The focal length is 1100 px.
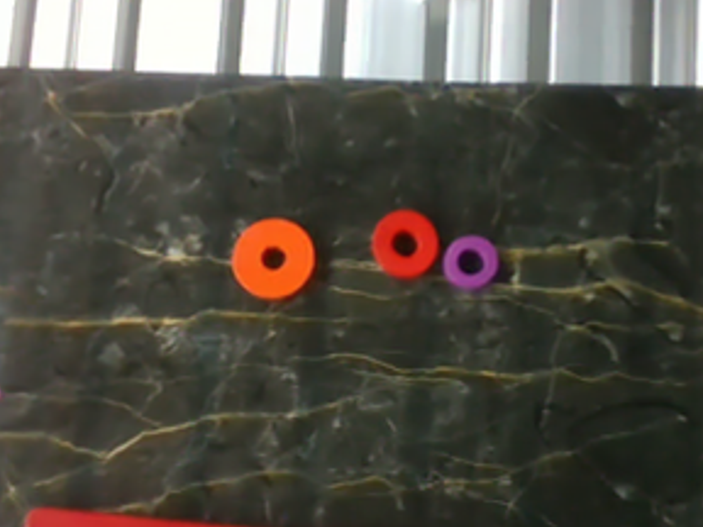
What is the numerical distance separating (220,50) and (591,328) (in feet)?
0.583

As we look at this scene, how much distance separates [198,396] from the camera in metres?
0.406

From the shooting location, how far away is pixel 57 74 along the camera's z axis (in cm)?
43.1

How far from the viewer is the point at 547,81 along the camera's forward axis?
42.1 cm

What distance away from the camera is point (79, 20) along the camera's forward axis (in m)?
0.435

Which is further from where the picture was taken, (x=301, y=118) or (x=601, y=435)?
(x=301, y=118)

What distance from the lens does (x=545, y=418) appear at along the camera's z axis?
0.398 meters

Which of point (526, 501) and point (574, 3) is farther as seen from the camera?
point (574, 3)

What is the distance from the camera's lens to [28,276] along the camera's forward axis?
417mm

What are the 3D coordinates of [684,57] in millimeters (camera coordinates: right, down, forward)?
(129, -80, 420)

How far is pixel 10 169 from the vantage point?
425 millimetres

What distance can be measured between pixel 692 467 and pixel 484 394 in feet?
0.258

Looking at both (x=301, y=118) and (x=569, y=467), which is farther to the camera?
(x=301, y=118)

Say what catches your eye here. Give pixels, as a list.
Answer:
- purple ring (467, 264)
- orange ring (272, 259)
- red ring (406, 245)

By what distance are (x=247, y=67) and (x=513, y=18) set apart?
0.345ft

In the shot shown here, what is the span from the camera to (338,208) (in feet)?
1.364

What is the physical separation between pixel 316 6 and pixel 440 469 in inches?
7.26

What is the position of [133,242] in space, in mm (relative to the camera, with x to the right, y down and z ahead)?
(-81, -8, 417)
